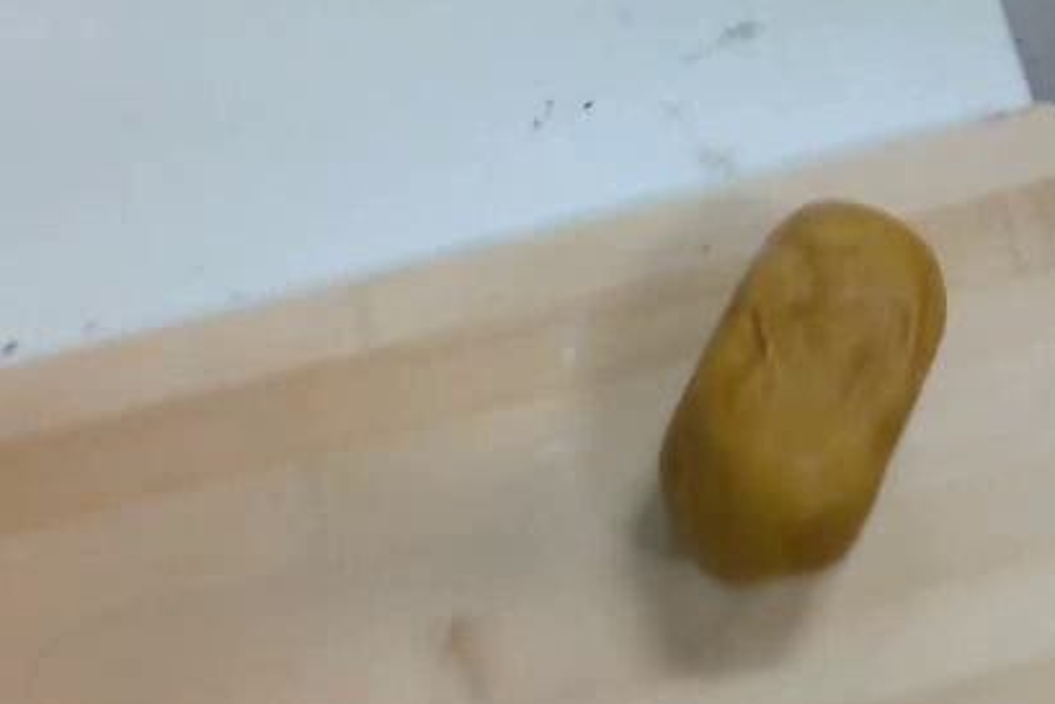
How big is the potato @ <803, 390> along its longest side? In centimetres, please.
Around 9 centimetres
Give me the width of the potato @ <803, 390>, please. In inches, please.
Around 2 inches
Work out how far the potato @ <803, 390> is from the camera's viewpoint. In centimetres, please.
Around 34 centimetres
